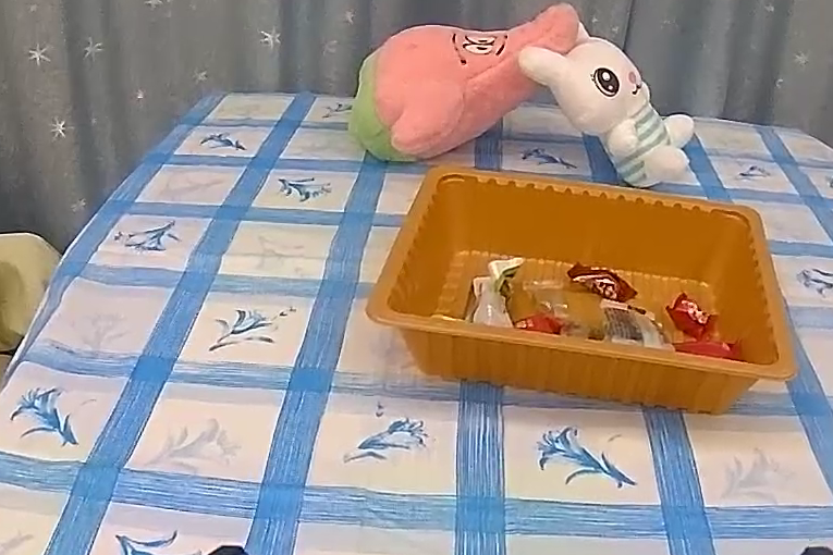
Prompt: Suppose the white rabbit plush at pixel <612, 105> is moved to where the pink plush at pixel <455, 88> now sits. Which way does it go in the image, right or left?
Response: left

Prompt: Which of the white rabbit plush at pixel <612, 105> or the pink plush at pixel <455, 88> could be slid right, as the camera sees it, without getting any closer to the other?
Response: the white rabbit plush

